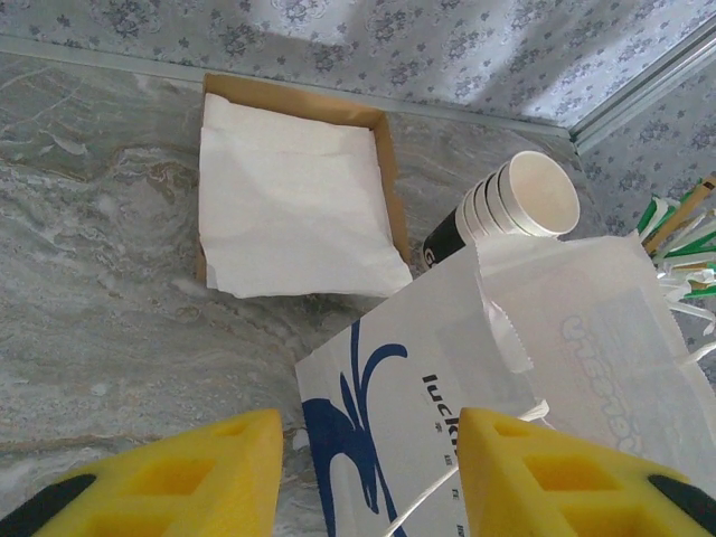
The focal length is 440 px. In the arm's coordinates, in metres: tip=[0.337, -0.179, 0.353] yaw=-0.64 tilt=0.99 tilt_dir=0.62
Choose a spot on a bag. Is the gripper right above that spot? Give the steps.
Bag: pixel (386, 388)
Going straight down, the gripper lands at: (199, 475)
Gap right in the picture ≈ 0.089 m
Gap up in the picture ≈ 0.049 m
Picture right, in the arm's axes = (cos(yaw), sin(yaw)) = (cos(-0.64), sin(-0.64)) = (0.802, -0.597)
Picture up, in the arm's axes = (-sin(yaw), cos(yaw)) = (0.597, 0.802)
Move = gap right × picture right + gap up × picture up = 0.089 × (0.802, -0.597) + 0.049 × (0.597, 0.802) = (0.101, -0.014) m
New position = tip + move = (0.337, -0.179) + (0.101, -0.014) = (0.438, -0.193) m
Length of the move = √(0.101² + (-0.014)²) = 0.102 m
Lined up (within 0.02 m)? 0.102 ≥ 0.02, so no
